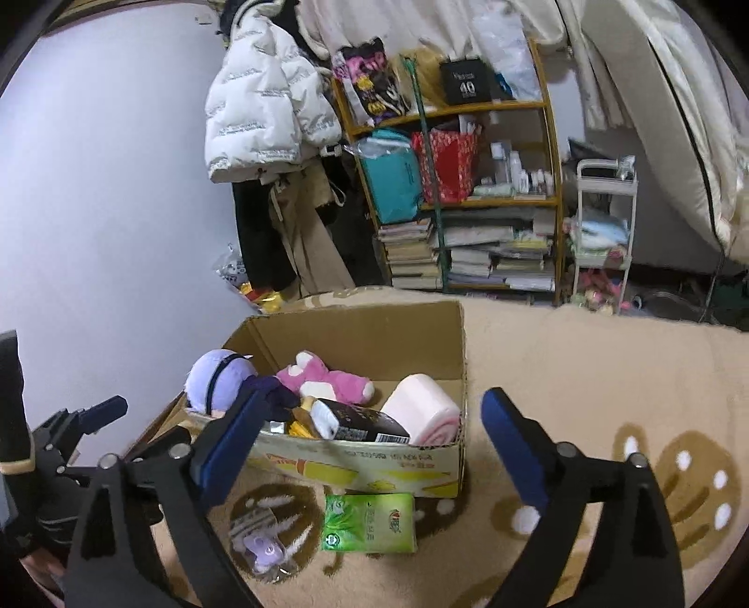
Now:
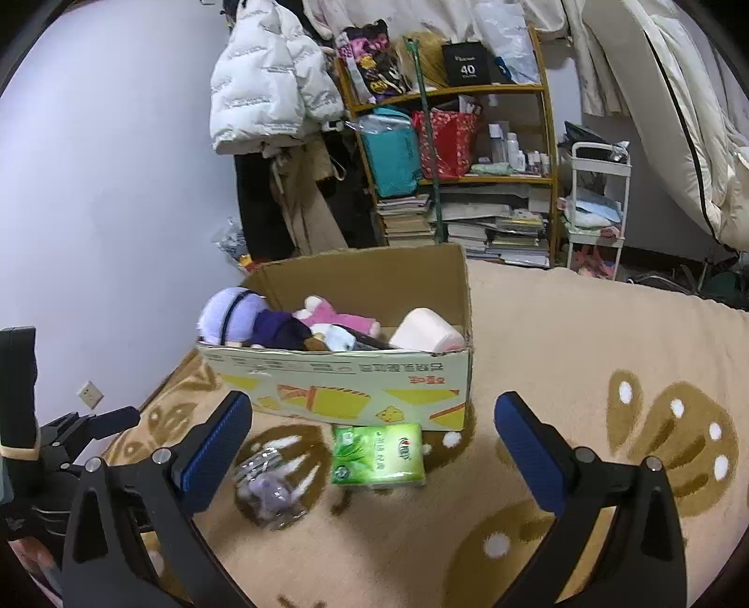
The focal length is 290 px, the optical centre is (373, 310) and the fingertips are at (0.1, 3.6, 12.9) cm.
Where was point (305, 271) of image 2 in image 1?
[295, 326]
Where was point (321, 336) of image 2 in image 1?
[308, 407]
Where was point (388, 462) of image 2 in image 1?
[378, 534]
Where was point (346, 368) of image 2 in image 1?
[331, 452]
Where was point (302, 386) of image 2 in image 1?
[290, 457]
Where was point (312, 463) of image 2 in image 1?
[305, 523]
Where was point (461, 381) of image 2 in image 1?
[453, 467]
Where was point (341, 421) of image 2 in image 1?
[333, 486]
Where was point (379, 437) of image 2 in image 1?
[370, 509]
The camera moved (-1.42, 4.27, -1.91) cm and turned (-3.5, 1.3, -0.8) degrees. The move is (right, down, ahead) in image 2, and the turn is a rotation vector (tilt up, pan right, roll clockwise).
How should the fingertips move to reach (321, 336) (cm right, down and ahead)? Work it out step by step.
Same point in image 1: (308, 407)
Lens distortion: too large to triangulate
Depth ≈ 26.0 cm
Right of the camera = (x - centre x) * depth / focal length = (321 - 373) * 26.0 / 290 = -4.7 cm
Down from the camera = (y - centre y) * depth / focal length = (336 - 310) * 26.0 / 290 = 2.3 cm
Offset = (right, down, depth) - fingertips = (-4.7, 2.3, 26.0) - (0.1, 3.6, 12.9) = (-4.8, -1.3, 13.1) cm
Is that point where the fingertips would close? no
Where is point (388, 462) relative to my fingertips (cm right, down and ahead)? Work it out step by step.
Same point in image 1: (378, 534)
Lens distortion: too large to triangulate
Depth ≈ 20.4 cm
Right of the camera ≈ 1.2 cm
Down from the camera ≈ 11.9 cm
Offset = (right, down, depth) - fingertips = (1.2, 11.9, 20.4) - (0.1, 3.6, 12.9) = (1.1, 8.3, 7.5) cm
Is that point where the fingertips would close? no
